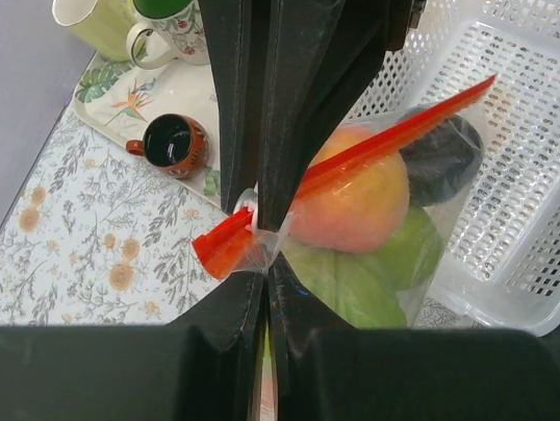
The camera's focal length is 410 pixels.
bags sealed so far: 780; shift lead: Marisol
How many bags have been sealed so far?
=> So far, 780 bags have been sealed.
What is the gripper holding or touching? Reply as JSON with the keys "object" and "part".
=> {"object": "clear plastic bag", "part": "gathered neck with an orange-red strip"}
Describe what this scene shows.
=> A black gripper is at the gathered neck of a clear plastic bag with round orange, green and dark items inside, and there is a bright orange-red strip at the neck. The bag is on a pale speckled surface beside a white perforated basket. Behind it are a small brown cup and some larger cups on a pale tray with a leafy pattern.
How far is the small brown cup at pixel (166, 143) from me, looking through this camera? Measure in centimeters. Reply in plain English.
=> Estimated at 55.1 cm.
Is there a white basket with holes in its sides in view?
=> Yes, on the right.
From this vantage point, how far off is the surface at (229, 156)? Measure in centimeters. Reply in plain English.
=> Roughly 13.2 cm from the viewpoint.
